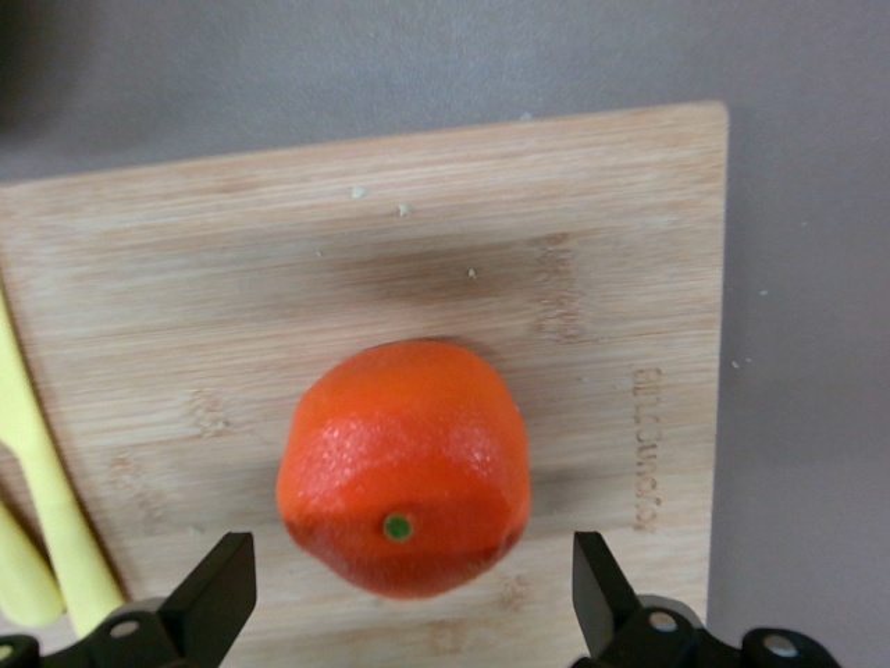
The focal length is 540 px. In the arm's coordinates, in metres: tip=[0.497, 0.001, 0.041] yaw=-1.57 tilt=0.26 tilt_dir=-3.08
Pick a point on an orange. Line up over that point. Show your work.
Orange: at (406, 487)
Spot straight below the gripper: (415, 543)
Error right in the image: about 0.000 m
Error up in the image: about 0.035 m
Image right, in the arm's axes = (cos(yaw), sin(yaw)) = (cos(-1.57), sin(-1.57)) = (0.001, -1.000)
Image up, in the arm's axes = (-sin(yaw), cos(yaw)) = (1.000, 0.001)
Move = error right * image right + error up * image up = 0.000 * (0.001, -1.000) + 0.035 * (1.000, 0.001) = (0.035, 0.000) m
Target = tip + move = (0.497, 0.001) + (0.035, 0.000) = (0.532, 0.001) m
Length of the move = sqrt(0.035^2 + 0.000^2) = 0.035 m
Already lined up (within 0.02 m)? 0.035 >= 0.02, so no
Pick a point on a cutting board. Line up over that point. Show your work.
Cutting board: at (184, 292)
Spot straight below the gripper: (415, 543)
Error right in the image: about -0.072 m
Error up in the image: about 0.072 m
Image right, in the arm's axes = (cos(yaw), sin(yaw)) = (cos(-1.57), sin(-1.57)) = (0.001, -1.000)
Image up, in the arm's axes = (-sin(yaw), cos(yaw)) = (1.000, 0.001)
Move = error right * image right + error up * image up = -0.072 * (0.001, -1.000) + 0.072 * (1.000, 0.001) = (0.072, 0.072) m
Target = tip + move = (0.497, 0.001) + (0.072, 0.072) = (0.569, 0.073) m
Length of the move = sqrt(0.072^2 + 0.072^2) = 0.102 m
Already lined up (within 0.02 m)? 0.102 >= 0.02, so no
